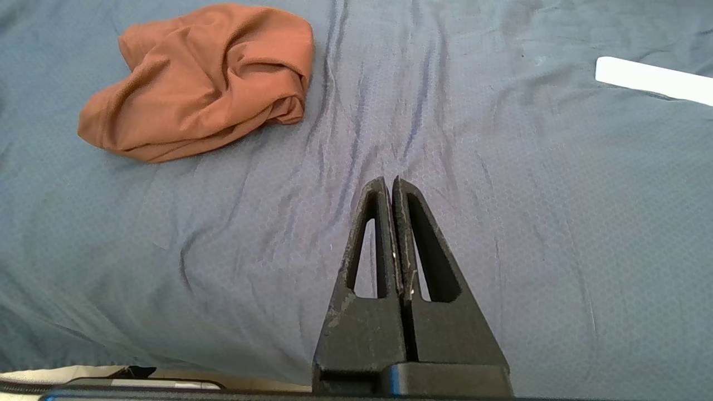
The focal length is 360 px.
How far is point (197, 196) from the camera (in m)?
0.374
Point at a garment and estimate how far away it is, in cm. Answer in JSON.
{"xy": [204, 78], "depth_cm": 43.3}
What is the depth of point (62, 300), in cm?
37.1
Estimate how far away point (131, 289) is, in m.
0.350
